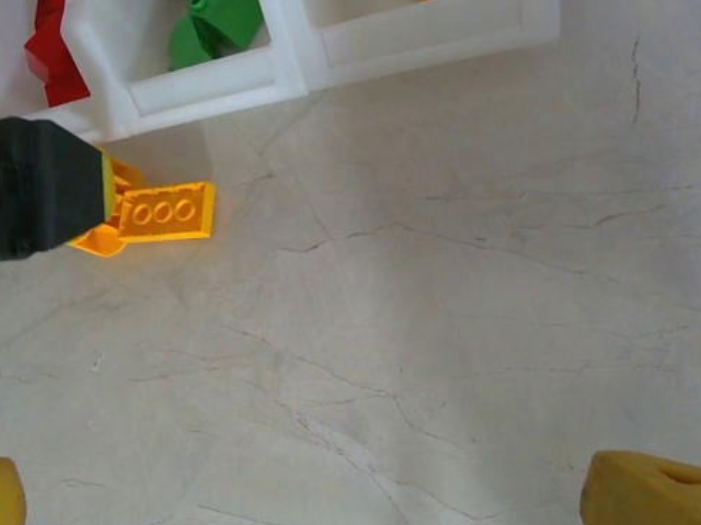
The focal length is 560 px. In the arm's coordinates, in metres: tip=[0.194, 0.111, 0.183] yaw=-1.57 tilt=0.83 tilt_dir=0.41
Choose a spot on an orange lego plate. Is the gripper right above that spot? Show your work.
Orange lego plate: at (164, 210)
Spot straight below the gripper: (463, 455)
Gap right in the image ≈ -0.161 m
Gap up in the image ≈ 0.143 m
Image right, in the arm's axes = (cos(yaw), sin(yaw)) = (cos(-1.57), sin(-1.57)) = (0.001, -1.000)
Image up, in the arm's axes = (-sin(yaw), cos(yaw)) = (1.000, 0.001)
Move = gap right × image right + gap up × image up = -0.161 × (0.001, -1.000) + 0.143 × (1.000, 0.001) = (0.143, 0.161) m
Goal = tip + move = (0.194, 0.111) + (0.143, 0.161) = (0.337, 0.272) m
Distance to move = √(0.143² + 0.161²) = 0.215 m
Lined up (within 0.02 m)? 0.215 ≥ 0.02, so no
